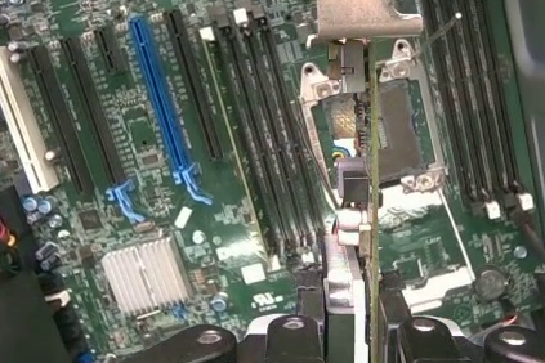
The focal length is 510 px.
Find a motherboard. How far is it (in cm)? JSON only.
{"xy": [156, 99], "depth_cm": 28.8}
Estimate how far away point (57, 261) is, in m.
0.313
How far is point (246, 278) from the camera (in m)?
0.322
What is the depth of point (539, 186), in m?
0.314
